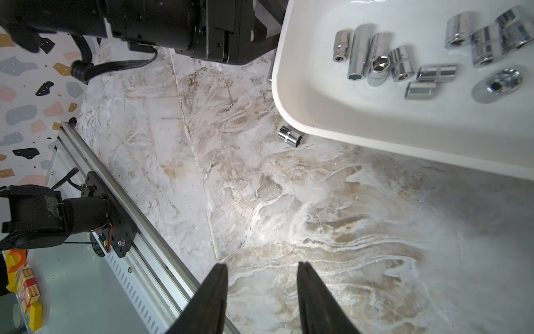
Estimate the straight-line distance from the gripper tips to the chrome socket seen at (399, 56).
a. 44.3 cm
b. 89.3 cm
c. 22.0 cm
d. 10.9 cm
-> c
